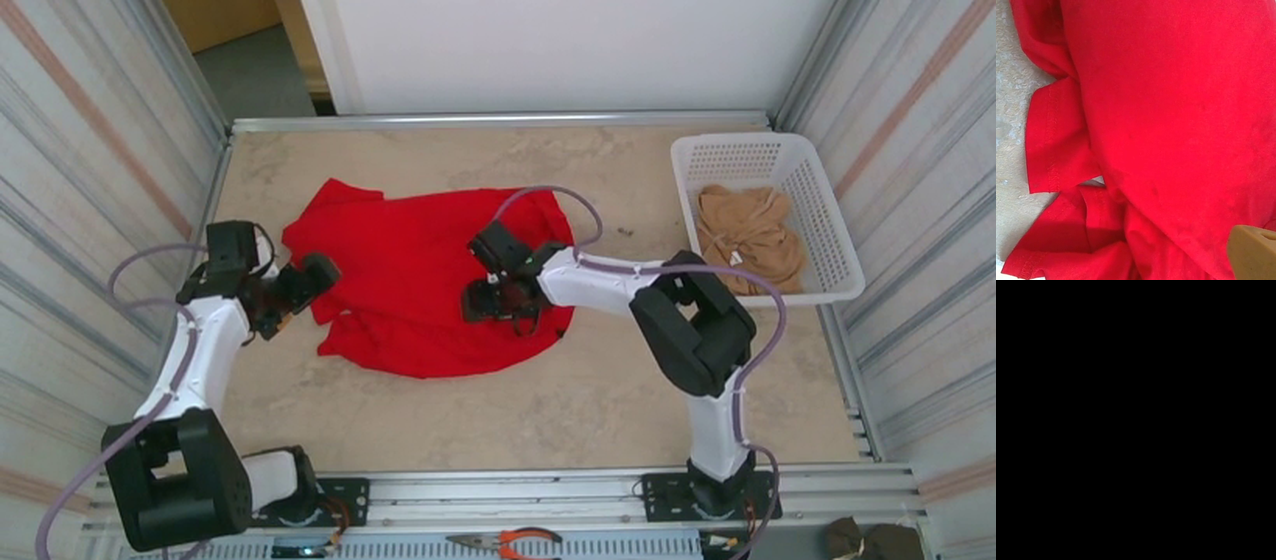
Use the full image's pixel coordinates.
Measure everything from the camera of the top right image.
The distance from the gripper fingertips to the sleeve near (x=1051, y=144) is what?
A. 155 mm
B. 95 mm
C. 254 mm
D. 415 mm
B
